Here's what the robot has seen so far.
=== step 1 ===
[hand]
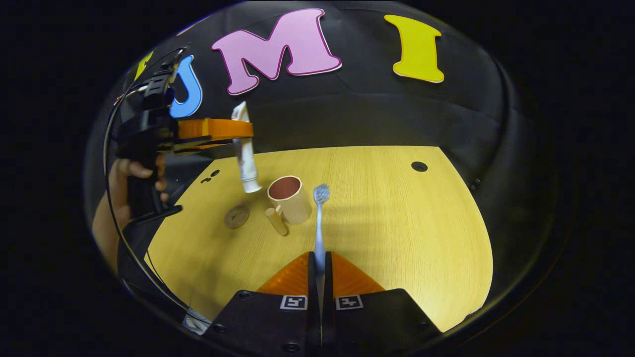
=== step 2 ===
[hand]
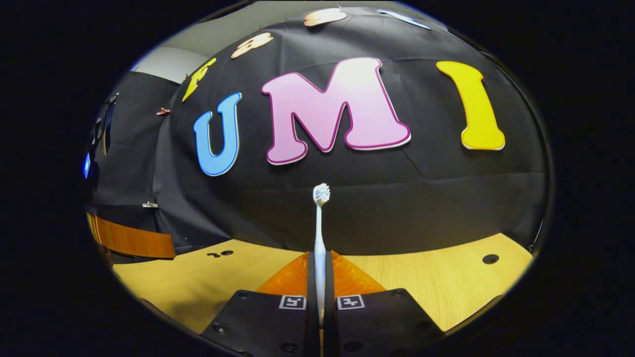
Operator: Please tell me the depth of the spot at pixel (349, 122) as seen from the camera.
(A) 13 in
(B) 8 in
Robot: (A)
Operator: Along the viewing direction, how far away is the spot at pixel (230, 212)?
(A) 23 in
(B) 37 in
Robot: (A)
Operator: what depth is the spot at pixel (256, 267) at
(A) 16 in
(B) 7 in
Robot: (A)
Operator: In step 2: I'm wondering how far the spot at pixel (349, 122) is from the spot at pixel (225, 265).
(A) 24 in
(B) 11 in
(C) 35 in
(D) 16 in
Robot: (A)
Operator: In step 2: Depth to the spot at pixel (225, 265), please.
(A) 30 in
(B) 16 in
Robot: (B)
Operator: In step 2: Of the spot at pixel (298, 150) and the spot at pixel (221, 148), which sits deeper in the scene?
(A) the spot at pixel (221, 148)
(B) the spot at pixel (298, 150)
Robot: (A)
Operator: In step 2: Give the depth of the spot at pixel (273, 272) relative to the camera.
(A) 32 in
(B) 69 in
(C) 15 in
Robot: (C)
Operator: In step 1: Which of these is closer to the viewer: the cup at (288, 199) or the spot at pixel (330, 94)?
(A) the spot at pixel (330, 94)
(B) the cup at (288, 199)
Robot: (B)
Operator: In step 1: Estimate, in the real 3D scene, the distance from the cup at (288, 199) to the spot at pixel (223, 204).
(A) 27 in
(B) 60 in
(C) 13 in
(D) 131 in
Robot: (C)
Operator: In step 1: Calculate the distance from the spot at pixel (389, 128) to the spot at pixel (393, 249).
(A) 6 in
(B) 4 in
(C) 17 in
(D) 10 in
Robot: (C)
